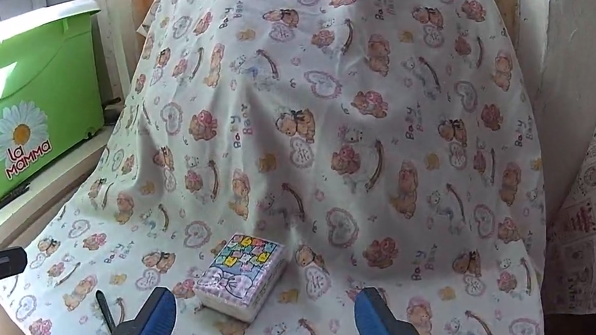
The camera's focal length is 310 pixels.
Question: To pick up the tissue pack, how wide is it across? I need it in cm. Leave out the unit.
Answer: 5.4

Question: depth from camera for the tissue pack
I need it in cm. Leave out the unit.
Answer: 23.7

